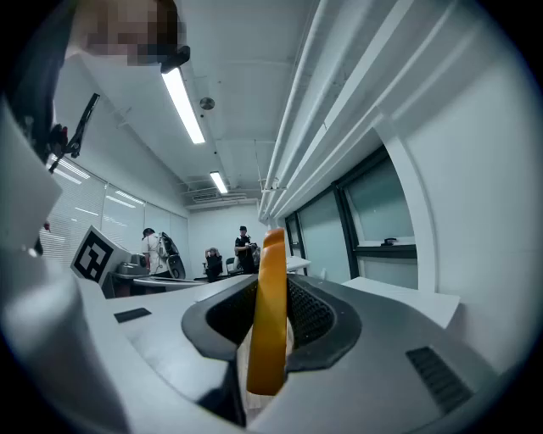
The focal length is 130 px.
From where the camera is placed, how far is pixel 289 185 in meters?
2.050

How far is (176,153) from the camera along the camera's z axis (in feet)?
7.944

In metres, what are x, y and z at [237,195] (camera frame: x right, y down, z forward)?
(-1.252, -0.702, 4.516)

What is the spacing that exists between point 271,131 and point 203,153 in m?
1.644

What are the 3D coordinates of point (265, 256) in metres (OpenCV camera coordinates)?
(-0.005, 0.036, 0.108)

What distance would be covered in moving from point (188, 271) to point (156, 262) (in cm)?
276.3

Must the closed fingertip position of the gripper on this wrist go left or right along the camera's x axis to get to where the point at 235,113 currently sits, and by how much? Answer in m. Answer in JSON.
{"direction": "left", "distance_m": 0.600}

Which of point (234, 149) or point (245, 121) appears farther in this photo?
point (234, 149)

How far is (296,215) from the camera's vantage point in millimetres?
3033

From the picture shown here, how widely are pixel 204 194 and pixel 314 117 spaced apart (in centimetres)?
420.7

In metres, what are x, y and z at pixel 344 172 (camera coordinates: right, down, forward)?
(0.816, -0.472, 1.280)

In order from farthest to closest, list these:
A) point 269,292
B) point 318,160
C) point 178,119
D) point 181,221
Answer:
point 181,221
point 178,119
point 318,160
point 269,292

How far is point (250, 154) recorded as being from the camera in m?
2.894

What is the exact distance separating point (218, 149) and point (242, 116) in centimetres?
98.4

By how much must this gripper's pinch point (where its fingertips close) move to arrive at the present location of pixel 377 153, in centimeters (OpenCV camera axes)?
(91.8, -58.4, 74.4)

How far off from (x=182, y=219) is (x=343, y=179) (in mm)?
4719

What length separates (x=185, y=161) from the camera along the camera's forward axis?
2.772 m

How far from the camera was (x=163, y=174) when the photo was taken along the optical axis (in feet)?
9.387

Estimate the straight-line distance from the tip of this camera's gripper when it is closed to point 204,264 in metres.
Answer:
4.299

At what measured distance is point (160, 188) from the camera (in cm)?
277.1

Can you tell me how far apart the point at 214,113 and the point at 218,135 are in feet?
1.658

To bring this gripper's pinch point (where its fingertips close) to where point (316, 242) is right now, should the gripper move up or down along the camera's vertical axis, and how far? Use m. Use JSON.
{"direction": "down", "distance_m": 0.473}

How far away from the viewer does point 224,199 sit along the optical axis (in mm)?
4387

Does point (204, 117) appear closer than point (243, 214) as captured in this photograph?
Yes

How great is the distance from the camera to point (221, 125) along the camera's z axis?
195.8 centimetres

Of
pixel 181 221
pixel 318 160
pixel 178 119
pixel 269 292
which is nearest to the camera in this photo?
pixel 269 292
